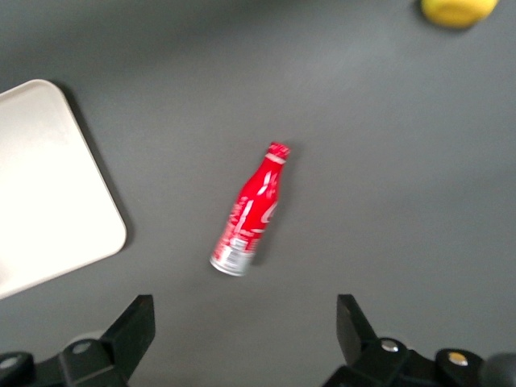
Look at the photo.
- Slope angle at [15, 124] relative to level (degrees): 0
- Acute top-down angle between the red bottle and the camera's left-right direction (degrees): 66
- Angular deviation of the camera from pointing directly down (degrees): 8
